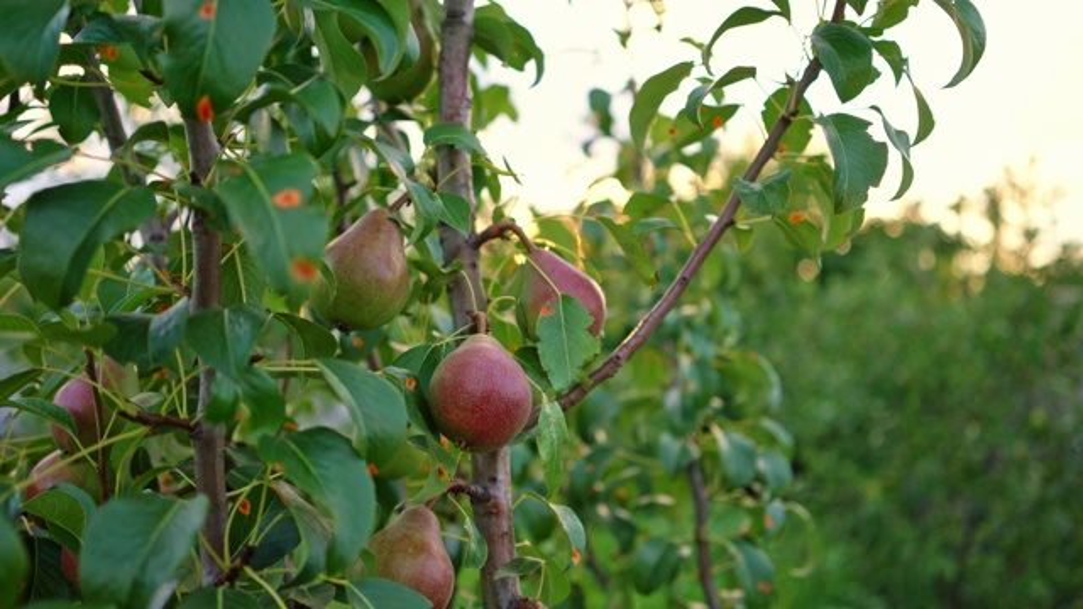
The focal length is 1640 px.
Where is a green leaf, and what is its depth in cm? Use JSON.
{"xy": [329, 486], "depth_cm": 94.4}
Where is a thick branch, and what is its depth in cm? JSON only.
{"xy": [198, 303], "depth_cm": 99.2}
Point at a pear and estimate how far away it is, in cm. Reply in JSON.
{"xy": [364, 274], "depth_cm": 119.0}
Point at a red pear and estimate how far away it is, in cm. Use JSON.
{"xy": [479, 395], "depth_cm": 112.5}
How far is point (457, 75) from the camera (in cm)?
134.3
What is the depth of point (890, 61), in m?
1.241
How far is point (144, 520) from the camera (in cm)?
92.1
